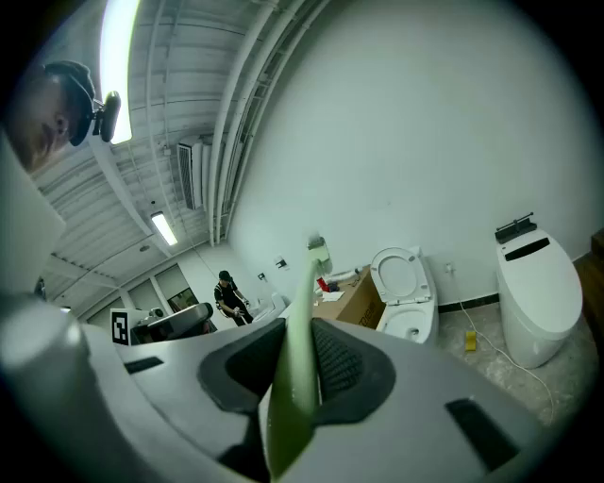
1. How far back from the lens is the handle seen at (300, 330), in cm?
10
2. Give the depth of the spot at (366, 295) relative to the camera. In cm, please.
102
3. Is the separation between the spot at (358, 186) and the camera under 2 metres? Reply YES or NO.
YES.
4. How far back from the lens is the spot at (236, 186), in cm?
203
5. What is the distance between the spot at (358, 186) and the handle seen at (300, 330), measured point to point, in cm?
112
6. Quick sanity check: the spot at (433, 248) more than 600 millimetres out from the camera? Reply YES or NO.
YES.
